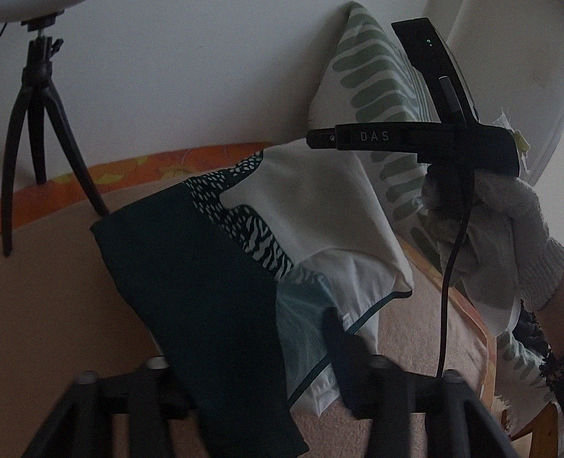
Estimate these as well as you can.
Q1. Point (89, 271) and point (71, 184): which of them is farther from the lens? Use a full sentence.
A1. Between point (89, 271) and point (71, 184), the one lying at greater depth is point (71, 184).

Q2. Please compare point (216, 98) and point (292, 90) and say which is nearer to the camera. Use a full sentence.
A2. In the depth comparison of point (216, 98) and point (292, 90), the closer one is point (216, 98).

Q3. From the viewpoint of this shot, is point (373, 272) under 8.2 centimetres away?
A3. no

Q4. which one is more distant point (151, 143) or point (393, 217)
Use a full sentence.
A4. Of point (151, 143) and point (393, 217), the one with the larger depth is point (393, 217).

